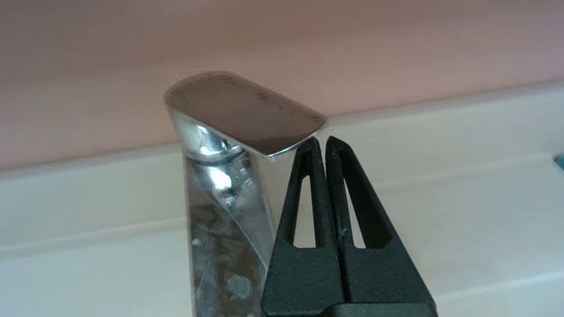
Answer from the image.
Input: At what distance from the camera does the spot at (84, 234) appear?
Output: Around 32.9 cm.
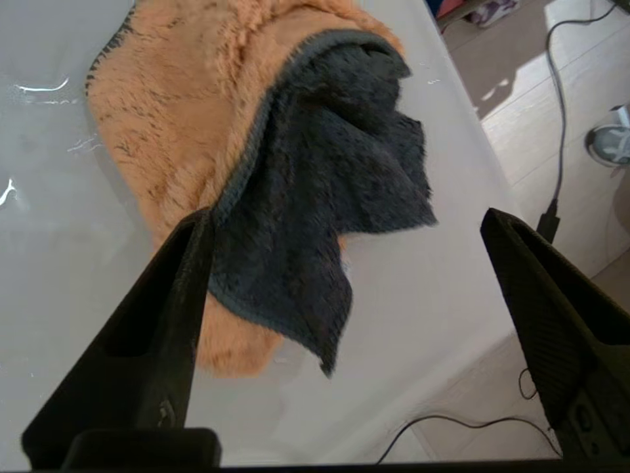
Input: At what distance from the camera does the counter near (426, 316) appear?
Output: Around 21.5 cm.
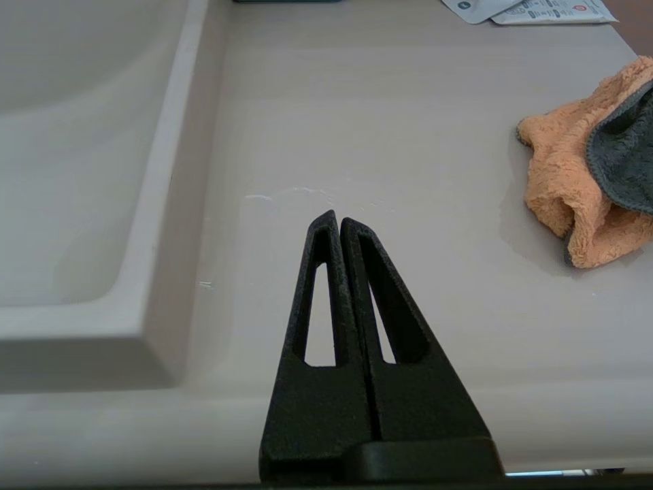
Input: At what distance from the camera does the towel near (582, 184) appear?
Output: Around 25.4 cm.
